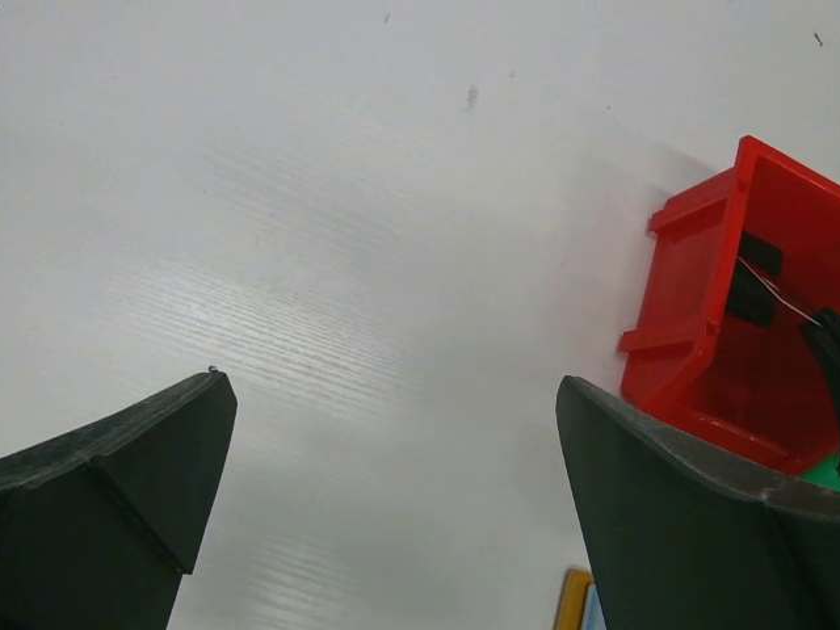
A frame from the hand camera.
Centering the tool tip on the glossy red plastic bin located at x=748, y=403 calls for a sideways translation of 23.7 centimeters right.
The forward distance from the fingertips along the approach axis to the glossy red plastic bin is 12.4 centimeters.
